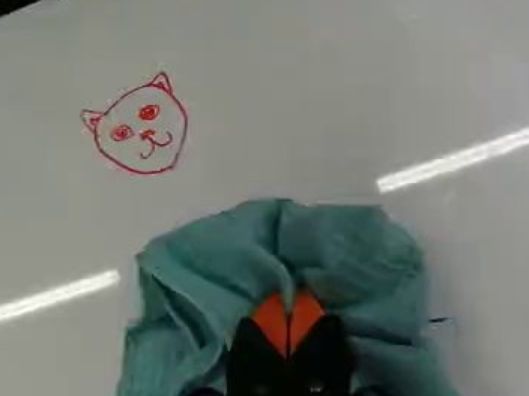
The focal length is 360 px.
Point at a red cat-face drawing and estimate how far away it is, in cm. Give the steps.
Pixel: (140, 134)
Endpoints: (101, 152), (184, 111)
Apparent span = √((184 - 101)² + (152 - 111)²) = 93 px
Real span ≈ 7.2 cm
Distance = focal length · real span / apparent span = 360 · 7.2 / 93 = 27.9 cm
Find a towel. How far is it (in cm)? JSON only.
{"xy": [206, 272], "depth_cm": 19.2}
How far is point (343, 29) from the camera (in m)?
0.28
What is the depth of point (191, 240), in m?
0.20
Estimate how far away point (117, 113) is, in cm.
28.4
